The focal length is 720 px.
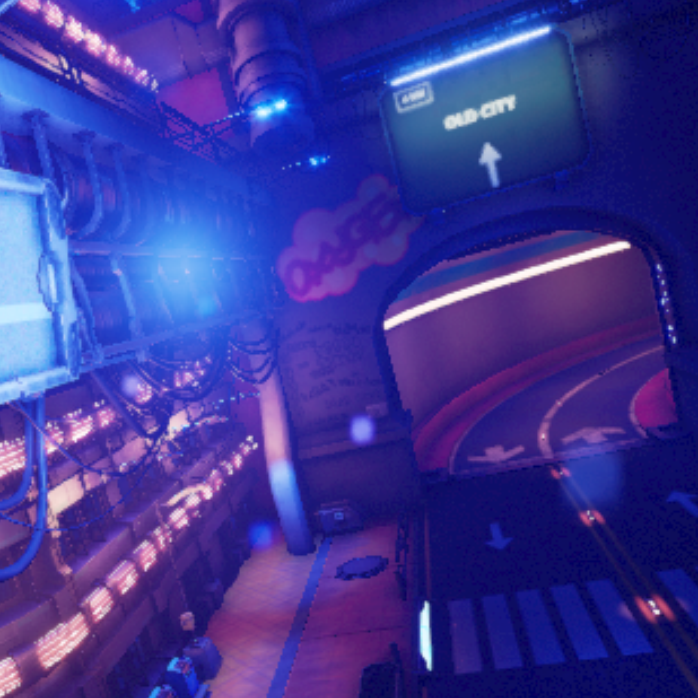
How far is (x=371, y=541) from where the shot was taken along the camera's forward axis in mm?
31314

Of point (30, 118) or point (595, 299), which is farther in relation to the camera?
point (595, 299)

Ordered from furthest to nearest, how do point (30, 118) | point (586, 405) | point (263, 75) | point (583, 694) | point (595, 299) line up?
1. point (595, 299)
2. point (586, 405)
3. point (263, 75)
4. point (583, 694)
5. point (30, 118)

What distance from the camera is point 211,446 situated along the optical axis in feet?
104

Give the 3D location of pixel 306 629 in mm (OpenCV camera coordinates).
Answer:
(-1571, 9605, 24055)

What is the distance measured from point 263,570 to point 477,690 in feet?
43.9

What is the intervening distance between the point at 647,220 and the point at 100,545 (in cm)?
2577

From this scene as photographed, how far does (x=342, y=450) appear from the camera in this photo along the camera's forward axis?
1337 inches

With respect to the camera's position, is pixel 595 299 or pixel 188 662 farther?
pixel 595 299

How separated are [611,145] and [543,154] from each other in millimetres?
2749

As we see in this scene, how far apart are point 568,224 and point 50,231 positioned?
28.8m

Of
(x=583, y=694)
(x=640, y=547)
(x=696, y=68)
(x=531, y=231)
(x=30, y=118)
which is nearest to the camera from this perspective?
(x=30, y=118)

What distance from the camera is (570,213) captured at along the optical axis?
3533 centimetres

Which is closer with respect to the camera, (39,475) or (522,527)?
(39,475)

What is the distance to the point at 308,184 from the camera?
33.5 m

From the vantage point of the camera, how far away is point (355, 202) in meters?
33.5

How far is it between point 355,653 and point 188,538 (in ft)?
27.9

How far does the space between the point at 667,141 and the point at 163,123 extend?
71.3 ft

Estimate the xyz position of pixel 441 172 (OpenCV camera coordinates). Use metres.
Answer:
(3.59, -7.32, 32.44)

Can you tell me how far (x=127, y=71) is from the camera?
104 feet

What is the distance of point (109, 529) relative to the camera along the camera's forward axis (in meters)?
21.3

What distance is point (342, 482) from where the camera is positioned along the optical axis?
1355 inches

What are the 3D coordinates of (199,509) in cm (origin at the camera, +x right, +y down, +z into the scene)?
(-588, 626, 2702)
